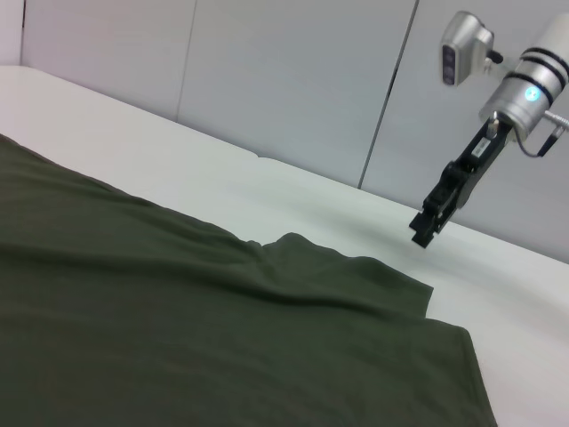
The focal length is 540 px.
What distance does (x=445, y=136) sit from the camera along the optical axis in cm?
82.6

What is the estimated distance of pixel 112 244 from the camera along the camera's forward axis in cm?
51.2

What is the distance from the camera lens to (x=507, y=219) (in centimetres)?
82.4

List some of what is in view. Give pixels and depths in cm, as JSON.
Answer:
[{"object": "grey panelled wall", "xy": [284, 80], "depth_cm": 90.5}, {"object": "sleeve", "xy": [356, 275], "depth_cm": 57.0}]

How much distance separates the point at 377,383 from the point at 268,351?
85 mm

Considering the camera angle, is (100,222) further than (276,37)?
No

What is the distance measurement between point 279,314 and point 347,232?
256 mm

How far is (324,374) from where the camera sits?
0.406 metres

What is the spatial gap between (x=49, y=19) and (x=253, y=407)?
97.4 centimetres

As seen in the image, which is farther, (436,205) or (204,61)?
(204,61)

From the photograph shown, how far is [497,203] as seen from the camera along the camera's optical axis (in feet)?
2.702

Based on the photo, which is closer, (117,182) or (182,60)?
(117,182)

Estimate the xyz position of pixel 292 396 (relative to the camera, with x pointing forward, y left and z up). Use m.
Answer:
(0.375, -0.010, -0.124)

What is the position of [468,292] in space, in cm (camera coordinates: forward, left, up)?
(61.5, -21.5, -8.5)

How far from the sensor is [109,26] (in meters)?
1.016

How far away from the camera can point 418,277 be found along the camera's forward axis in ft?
2.034

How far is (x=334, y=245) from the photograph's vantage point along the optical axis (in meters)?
0.650

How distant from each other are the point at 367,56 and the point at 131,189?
423mm
